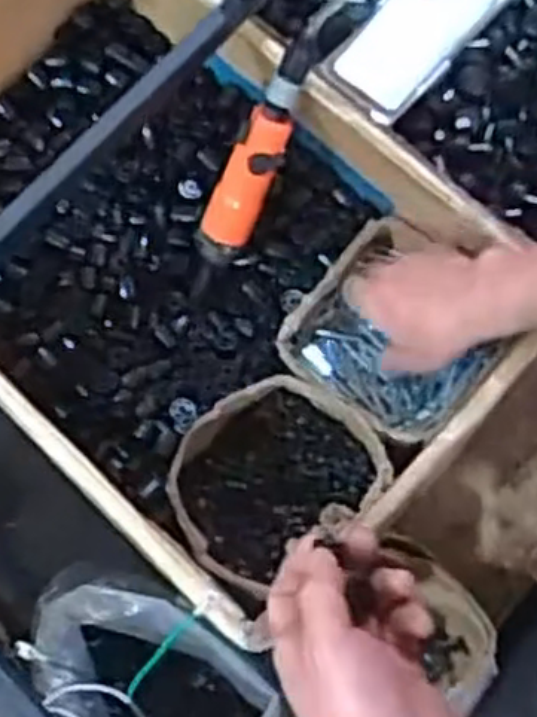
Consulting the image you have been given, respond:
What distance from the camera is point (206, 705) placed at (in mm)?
778

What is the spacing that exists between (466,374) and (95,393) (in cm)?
30.8

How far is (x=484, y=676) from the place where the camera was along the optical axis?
799mm

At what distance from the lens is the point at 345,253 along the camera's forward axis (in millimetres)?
828

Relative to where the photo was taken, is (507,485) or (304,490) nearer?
(304,490)

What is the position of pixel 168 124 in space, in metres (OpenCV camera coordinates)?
(-0.088, -0.207, 0.884)

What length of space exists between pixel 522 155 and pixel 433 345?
232 mm

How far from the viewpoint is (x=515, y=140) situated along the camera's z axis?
35.20 inches

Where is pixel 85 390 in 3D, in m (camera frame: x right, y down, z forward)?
(-0.155, 0.027, 0.862)

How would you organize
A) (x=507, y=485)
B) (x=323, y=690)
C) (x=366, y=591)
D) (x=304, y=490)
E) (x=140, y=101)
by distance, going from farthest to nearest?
(x=507, y=485), (x=304, y=490), (x=140, y=101), (x=366, y=591), (x=323, y=690)

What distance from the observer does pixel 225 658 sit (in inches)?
27.69

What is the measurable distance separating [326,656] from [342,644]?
0.036 feet

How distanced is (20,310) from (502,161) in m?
0.435

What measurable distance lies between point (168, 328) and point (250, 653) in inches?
11.80

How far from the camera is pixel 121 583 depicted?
72.0 centimetres

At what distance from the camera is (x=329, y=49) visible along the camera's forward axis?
2.916 ft

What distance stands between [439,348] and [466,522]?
0.735 feet

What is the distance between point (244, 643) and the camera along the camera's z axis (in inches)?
26.85

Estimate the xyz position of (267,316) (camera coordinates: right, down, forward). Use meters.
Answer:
(-0.001, -0.037, 0.868)

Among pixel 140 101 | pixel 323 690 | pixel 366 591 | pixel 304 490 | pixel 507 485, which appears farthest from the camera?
pixel 507 485

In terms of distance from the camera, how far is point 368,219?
2.797 ft

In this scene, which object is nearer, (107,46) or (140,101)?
(140,101)
